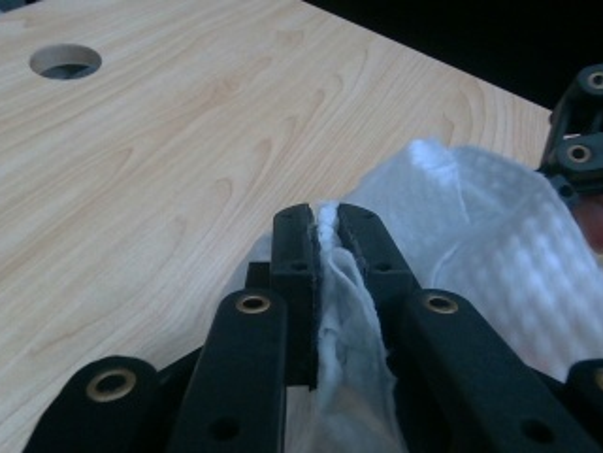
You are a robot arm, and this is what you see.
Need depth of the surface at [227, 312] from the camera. 3 inches
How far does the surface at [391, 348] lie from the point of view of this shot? 3 inches
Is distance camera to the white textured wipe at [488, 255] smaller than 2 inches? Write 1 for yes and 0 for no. 0
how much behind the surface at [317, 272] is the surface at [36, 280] 4 inches
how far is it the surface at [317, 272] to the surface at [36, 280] 7 inches
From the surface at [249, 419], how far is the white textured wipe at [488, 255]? 3 inches
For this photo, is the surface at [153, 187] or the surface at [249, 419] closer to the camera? the surface at [249, 419]
